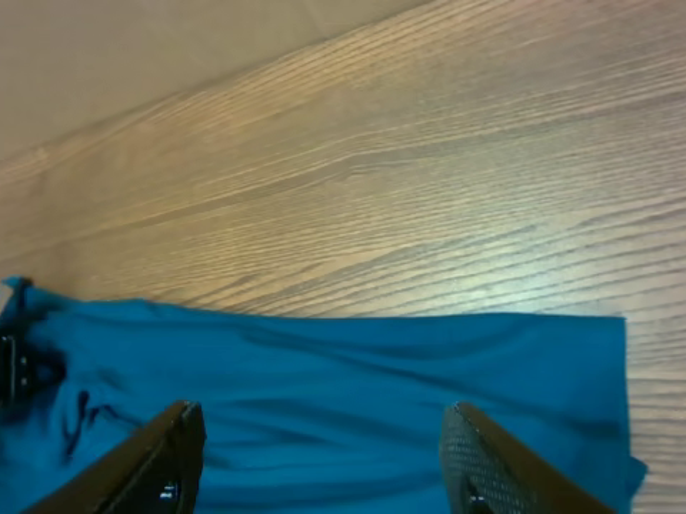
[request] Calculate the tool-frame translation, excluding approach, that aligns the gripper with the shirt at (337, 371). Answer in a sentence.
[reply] It's 13 millimeters to the right and 181 millimeters down in the gripper's frame.
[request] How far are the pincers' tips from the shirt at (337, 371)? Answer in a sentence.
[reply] That's about 303 millimeters.
